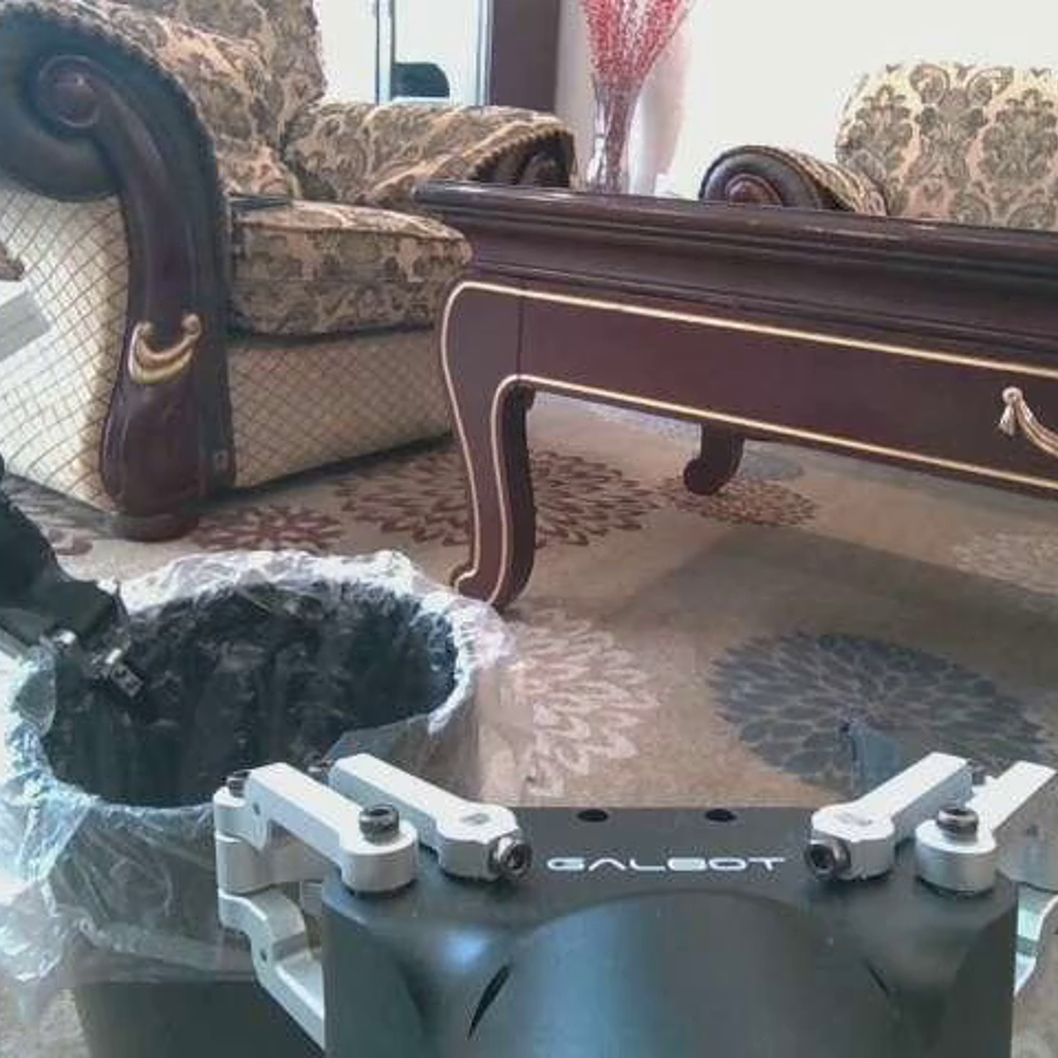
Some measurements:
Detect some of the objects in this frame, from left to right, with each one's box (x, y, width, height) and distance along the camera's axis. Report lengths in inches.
red decorative flower: [192, 505, 152, 48], 52.5 in
beige cushion: [231, 203, 238, 132], 49.7 in
red decorative flower: [335, 450, 322, 97], 61.7 in
glass vase: [586, 86, 53, 108], 116.4 in
red decorative flower: [663, 476, 155, 51], 65.1 in

